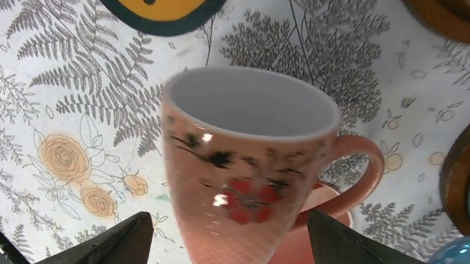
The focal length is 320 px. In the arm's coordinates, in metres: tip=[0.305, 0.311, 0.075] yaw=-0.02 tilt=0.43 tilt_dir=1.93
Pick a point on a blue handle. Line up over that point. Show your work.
Blue handle: pixel (467, 251)
Going straight down, the gripper lands at: (248, 157)
Error right in the picture ≈ 0.127 m
Error up in the picture ≈ -0.032 m
Picture right, in the arm's axes = (cos(yaw), sin(yaw)) = (cos(-0.02), sin(-0.02)) = (1.000, -0.020)
Picture up, in the arm's axes = (-sin(yaw), cos(yaw)) = (0.020, 1.000)
Move = error right × picture right + error up × picture up = 0.127 × (1.000, -0.020) + (-0.032) × (0.020, 1.000) = (0.126, -0.035) m
Target = tip + move = (0.305, 0.311) + (0.126, -0.035) = (0.431, 0.276) m
Length of the move = √(0.126² + (-0.035)²) = 0.131 m
Lined up before moving (within 0.02 m)? 0.131 ≥ 0.02, so no
